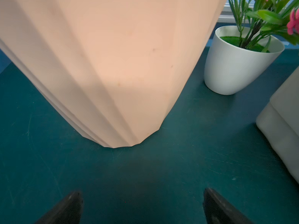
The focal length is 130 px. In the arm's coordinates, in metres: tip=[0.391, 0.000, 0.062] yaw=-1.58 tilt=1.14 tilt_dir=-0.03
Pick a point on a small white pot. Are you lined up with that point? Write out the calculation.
Small white pot: at (238, 63)
Going straight down, the gripper lands at: (139, 202)
Gap right in the picture ≈ 0.139 m
Gap up in the picture ≈ 0.153 m
Picture right, in the arm's axes = (cos(yaw), sin(yaw)) = (cos(-1.58), sin(-1.58)) = (-0.009, -1.000)
Picture up, in the arm's axes = (-sin(yaw), cos(yaw)) = (1.000, -0.009)
Move = gap right × picture right + gap up × picture up = 0.139 × (-0.009, -1.000) + 0.153 × (1.000, -0.009) = (0.152, -0.140) m
Target = tip + move = (0.391, 0.000) + (0.152, -0.140) = (0.543, -0.140) m
Distance to move = √(0.152² + (-0.140)²) = 0.207 m
Lined up (within 0.02 m)? 0.207 ≥ 0.02, so no
